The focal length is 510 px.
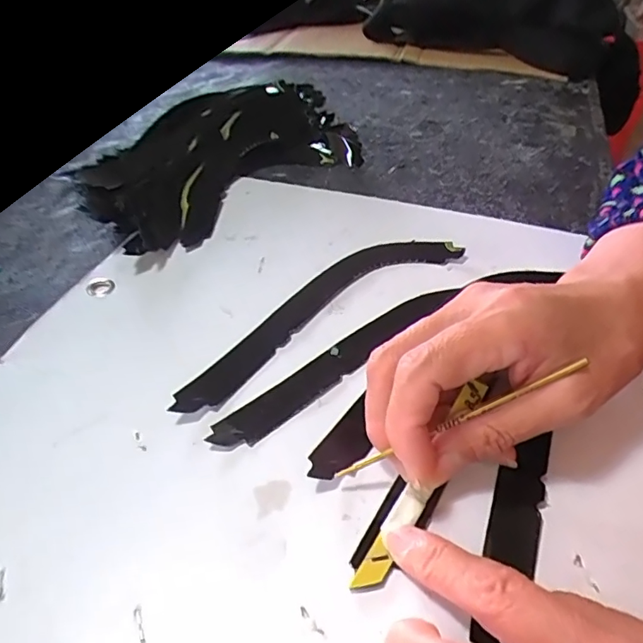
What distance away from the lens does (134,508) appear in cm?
20.8

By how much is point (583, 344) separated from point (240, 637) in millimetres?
158

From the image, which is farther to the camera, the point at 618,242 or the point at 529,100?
the point at 529,100

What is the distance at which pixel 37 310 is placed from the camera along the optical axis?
300 mm

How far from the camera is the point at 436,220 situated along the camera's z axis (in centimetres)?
35.3

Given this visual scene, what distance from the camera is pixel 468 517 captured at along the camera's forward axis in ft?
0.648

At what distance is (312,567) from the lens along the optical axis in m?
0.186

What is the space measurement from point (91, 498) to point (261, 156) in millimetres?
306

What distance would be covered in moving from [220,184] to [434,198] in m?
0.163

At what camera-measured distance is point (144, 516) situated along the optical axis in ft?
0.674

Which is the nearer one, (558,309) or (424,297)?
(558,309)

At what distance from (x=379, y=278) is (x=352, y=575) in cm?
17.5

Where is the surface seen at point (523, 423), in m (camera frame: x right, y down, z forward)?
(0.075, 0.038, 0.189)

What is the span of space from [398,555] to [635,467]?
11.1 cm

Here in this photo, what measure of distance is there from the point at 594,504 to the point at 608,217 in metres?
0.167

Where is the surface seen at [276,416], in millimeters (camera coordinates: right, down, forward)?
(-21, 44, 235)

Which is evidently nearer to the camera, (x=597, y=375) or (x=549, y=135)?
(x=597, y=375)

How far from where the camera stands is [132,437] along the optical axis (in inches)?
9.10

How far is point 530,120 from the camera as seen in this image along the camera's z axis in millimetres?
477

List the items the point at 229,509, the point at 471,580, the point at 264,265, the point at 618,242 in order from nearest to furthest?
1. the point at 471,580
2. the point at 229,509
3. the point at 618,242
4. the point at 264,265

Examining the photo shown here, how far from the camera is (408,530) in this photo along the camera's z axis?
0.610 feet

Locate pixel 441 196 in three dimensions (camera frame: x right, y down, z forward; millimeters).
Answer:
(90, -94, 380)

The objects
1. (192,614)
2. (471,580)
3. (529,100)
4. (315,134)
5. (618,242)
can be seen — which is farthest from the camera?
(529,100)
